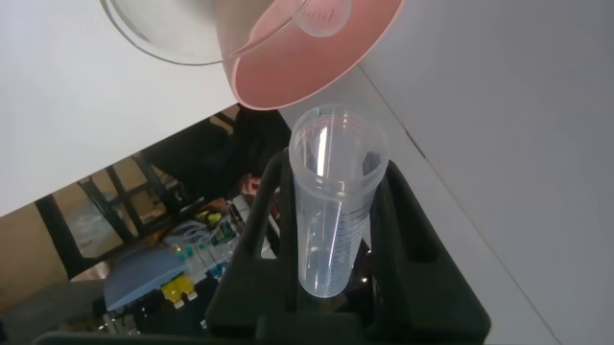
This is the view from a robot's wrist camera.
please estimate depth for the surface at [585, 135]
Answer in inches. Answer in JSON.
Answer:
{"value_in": 9.2}
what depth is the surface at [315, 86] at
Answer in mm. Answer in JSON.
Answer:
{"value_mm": 296}
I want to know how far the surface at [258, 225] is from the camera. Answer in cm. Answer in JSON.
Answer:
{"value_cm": 9.1}
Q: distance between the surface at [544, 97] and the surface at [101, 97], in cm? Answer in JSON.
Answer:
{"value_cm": 35.7}
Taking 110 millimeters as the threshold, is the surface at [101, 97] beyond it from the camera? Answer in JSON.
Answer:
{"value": true}
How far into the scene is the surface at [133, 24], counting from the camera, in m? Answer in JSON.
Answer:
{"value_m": 0.211}
